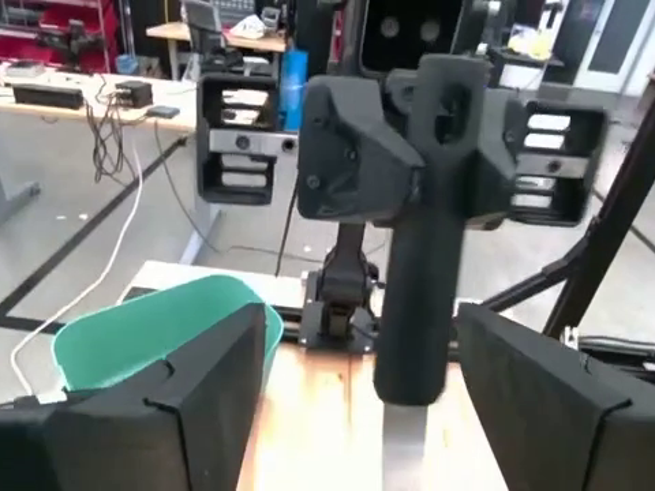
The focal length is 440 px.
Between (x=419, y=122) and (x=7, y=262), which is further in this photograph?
(x=7, y=262)

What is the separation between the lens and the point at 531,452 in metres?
0.075

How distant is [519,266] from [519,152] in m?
2.829

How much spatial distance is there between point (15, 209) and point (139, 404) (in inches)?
127.20

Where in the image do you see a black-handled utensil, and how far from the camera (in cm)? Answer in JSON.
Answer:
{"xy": [420, 273], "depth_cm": 14.6}

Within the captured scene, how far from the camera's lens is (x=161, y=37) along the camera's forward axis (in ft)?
14.255

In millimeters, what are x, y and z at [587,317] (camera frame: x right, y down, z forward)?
(1400, 386, 2373)

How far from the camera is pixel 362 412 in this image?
2.152 feet

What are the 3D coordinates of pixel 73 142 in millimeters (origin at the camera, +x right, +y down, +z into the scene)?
(-2095, -848, 3595)

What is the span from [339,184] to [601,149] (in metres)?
0.124

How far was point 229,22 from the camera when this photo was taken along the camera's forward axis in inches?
179.57

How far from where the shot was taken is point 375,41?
0.202 metres

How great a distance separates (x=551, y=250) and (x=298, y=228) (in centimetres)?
172.7

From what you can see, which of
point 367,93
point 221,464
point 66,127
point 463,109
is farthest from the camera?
point 66,127

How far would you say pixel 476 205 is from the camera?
5.51 inches

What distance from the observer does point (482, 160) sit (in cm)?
13.8

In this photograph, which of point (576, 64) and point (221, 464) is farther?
point (576, 64)

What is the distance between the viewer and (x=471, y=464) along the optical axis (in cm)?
60.3
